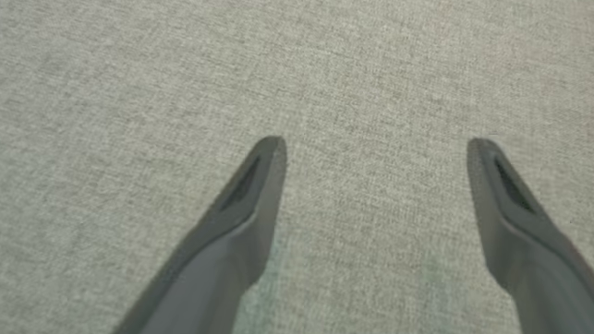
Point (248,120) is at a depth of 15.4 centimeters.
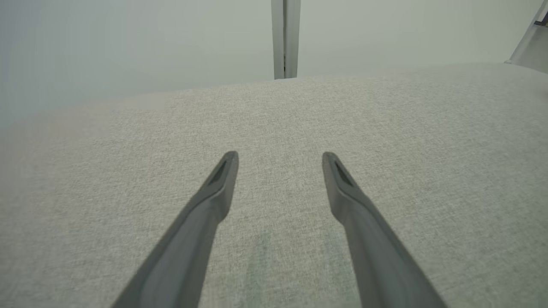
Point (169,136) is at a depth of 23.5 centimeters.
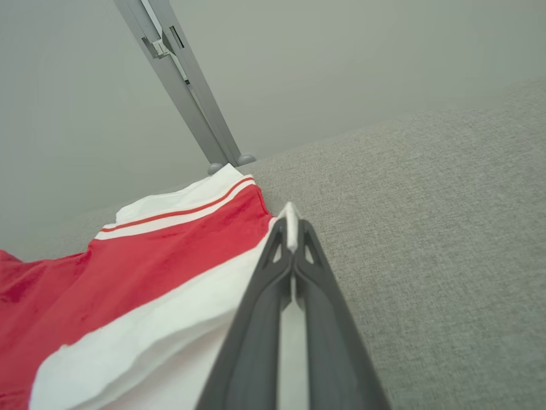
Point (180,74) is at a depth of 52.3 centimeters.
